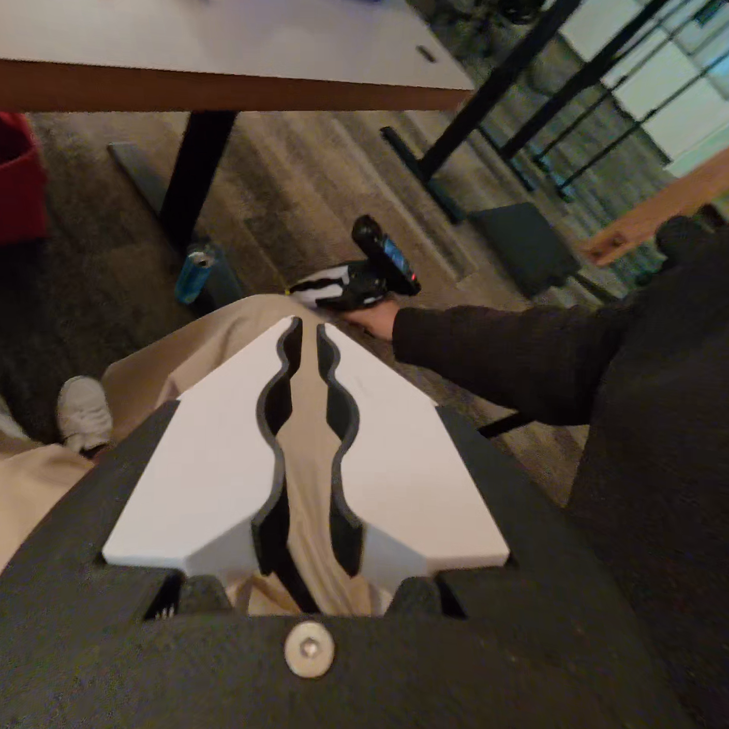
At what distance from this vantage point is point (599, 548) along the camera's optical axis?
245mm

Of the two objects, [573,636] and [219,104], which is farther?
[219,104]

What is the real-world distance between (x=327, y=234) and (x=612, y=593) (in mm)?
1455

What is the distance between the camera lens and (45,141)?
3.151ft

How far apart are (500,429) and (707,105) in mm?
6675

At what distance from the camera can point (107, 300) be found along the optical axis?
2.896 feet

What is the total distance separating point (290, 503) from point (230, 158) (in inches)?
51.78

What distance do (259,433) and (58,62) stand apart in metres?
0.279

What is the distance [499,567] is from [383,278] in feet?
1.744

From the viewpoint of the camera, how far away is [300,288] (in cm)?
63.6

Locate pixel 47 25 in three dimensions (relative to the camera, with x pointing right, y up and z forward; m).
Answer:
(-0.190, 0.202, 0.229)

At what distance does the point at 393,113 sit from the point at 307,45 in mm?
1992

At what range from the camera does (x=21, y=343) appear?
0.744 m

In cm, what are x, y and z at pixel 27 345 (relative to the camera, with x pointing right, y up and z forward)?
(-67.1, 3.6, 74.8)

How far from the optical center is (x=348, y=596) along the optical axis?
33.3 cm

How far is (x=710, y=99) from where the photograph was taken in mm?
5427

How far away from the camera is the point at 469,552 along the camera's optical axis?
0.221 ft

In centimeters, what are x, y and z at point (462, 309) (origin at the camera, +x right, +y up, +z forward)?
(11.8, 6.8, 54.6)

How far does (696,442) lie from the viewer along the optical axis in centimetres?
22.3
